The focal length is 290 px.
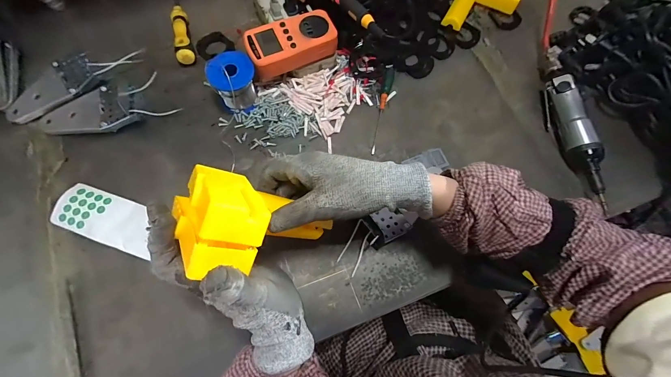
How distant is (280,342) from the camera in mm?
248

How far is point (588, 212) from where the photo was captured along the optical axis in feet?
0.87

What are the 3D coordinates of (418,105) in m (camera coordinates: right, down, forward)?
(0.130, -0.131, 0.461)

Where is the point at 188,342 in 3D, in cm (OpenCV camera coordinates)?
(-17.8, 18.7, 35.3)

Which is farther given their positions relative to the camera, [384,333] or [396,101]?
[384,333]

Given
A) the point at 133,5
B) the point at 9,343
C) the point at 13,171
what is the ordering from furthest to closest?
the point at 133,5
the point at 13,171
the point at 9,343

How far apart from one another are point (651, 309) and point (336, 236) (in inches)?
11.58

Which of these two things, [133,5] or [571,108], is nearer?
[571,108]

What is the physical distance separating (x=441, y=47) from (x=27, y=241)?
0.66 m

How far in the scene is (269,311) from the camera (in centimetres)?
23.4

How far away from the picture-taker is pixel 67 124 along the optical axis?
1.363 ft

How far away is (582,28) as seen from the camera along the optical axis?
0.48 metres

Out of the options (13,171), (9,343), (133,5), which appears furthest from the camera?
(133,5)

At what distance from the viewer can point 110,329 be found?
0.34 metres

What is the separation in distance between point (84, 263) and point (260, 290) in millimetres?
292

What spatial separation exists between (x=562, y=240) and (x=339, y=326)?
250 mm

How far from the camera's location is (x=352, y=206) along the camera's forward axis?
258 mm

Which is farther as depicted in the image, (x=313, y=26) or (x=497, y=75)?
(x=497, y=75)

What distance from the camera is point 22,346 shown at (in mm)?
334

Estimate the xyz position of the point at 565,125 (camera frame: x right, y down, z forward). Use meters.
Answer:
(0.339, -0.092, 0.430)

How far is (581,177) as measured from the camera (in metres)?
0.41

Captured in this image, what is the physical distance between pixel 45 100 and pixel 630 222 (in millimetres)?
901

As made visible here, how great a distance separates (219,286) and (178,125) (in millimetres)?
340
